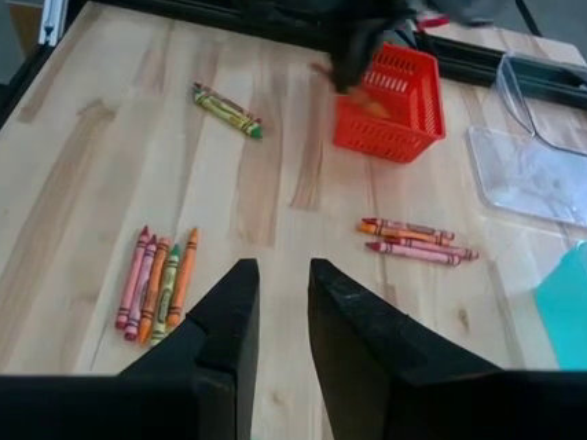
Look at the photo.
how far is the point at x=386, y=355 from the point at x=448, y=198 in real life
Answer in inches. Answer in a sentence.
Taking depth into account, the point at x=448, y=198 and the point at x=386, y=355 are 18in apart.

Say the depth of the point at x=230, y=13. Answer in inches. Answer in a sentence.
The point at x=230, y=13 appears at a camera distance of 23in.

Now find how far the point at x=230, y=13 is from the point at x=503, y=150. Answer in inches. Answer in a sentence.
The point at x=503, y=150 and the point at x=230, y=13 are 15in apart.

Does the point at x=105, y=206 or the point at x=358, y=315 sit farther from the camera? Answer in a sentence.
Seen from the camera, of the point at x=105, y=206 and the point at x=358, y=315 the further one is the point at x=105, y=206.

Need depth of the point at x=567, y=154 from the camera. Answer in inches. Answer in a sentence.
Seen from the camera, the point at x=567, y=154 lies at a depth of 17in.

